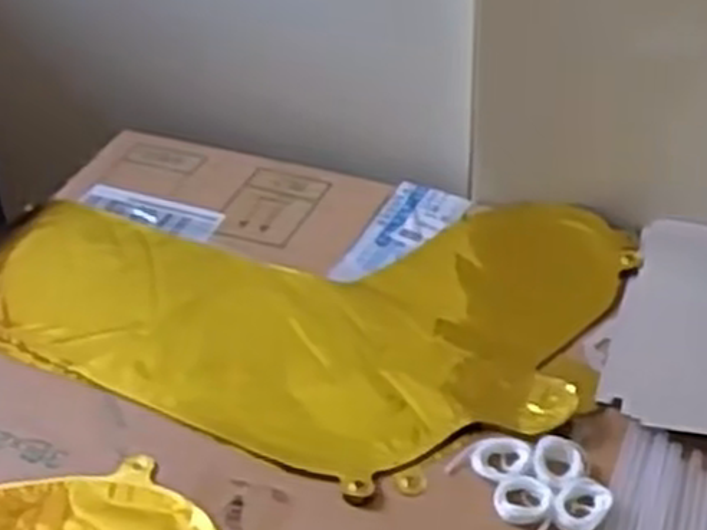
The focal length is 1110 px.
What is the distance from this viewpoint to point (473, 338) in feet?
2.054

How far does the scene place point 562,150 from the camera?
726 millimetres

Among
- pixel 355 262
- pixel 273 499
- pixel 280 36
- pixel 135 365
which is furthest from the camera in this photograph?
pixel 280 36

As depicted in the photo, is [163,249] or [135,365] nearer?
[135,365]

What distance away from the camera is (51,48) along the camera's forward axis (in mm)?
1065

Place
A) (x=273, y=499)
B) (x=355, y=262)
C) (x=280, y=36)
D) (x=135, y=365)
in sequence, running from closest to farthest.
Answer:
(x=273, y=499), (x=135, y=365), (x=355, y=262), (x=280, y=36)

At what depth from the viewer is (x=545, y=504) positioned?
0.527m

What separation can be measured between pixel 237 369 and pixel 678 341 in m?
0.247

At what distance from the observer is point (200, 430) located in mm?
582

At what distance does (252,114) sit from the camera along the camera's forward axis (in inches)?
46.23

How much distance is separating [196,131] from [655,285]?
2.092ft

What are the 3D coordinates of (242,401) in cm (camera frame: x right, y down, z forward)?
(-5.9, 7.3, 59.7)

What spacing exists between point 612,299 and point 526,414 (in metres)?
0.112

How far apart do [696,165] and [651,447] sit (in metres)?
0.236

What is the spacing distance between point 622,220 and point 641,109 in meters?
0.073

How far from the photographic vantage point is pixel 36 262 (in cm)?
71.7

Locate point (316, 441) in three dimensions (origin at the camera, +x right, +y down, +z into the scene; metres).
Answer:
(-0.019, 0.091, 0.569)

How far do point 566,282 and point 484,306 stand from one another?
0.181 ft

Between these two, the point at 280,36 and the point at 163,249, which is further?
the point at 280,36

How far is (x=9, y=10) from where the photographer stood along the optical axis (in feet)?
3.369

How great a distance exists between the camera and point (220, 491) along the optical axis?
0.549m

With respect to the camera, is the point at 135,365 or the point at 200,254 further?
the point at 200,254

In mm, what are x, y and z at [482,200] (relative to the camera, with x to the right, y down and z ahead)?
(87, -43, 745)
